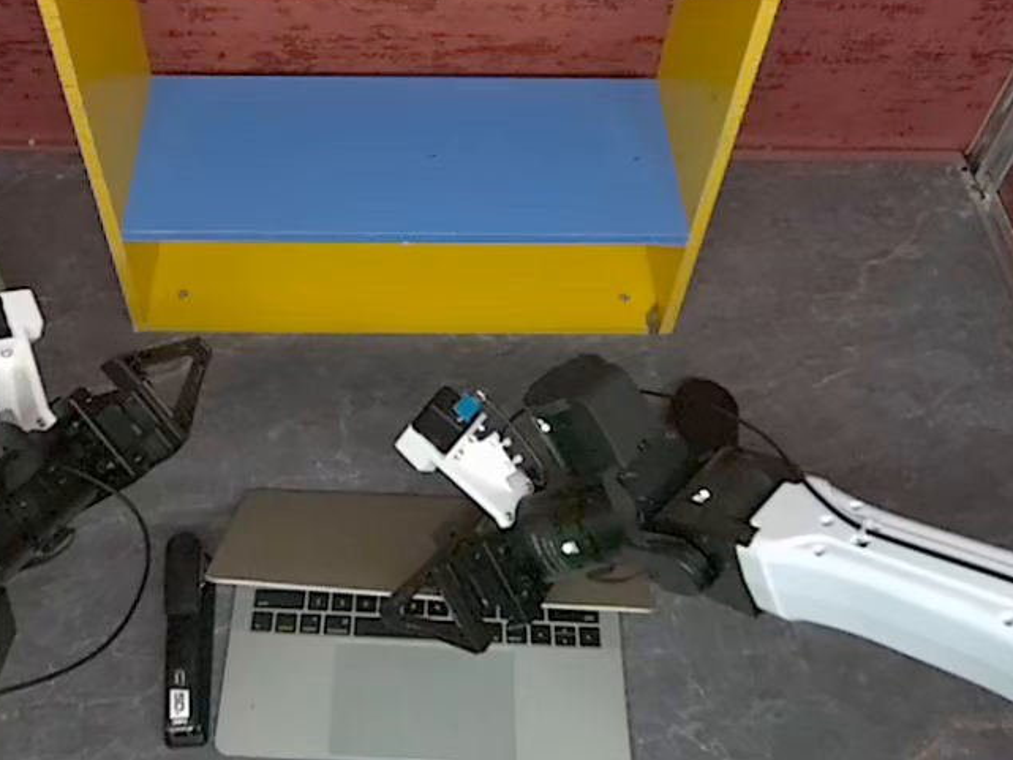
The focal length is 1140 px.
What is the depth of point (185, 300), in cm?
109.3
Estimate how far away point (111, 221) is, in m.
0.96
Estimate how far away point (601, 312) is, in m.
1.09
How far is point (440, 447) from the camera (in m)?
0.74
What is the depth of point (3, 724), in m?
0.86
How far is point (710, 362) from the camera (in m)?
1.07
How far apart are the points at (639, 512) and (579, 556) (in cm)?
6.9
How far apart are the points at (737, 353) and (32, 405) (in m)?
0.67
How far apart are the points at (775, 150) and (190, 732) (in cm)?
85.5
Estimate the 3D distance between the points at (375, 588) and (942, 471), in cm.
54.4
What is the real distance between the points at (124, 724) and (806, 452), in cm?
61.4
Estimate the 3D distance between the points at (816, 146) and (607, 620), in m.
0.62
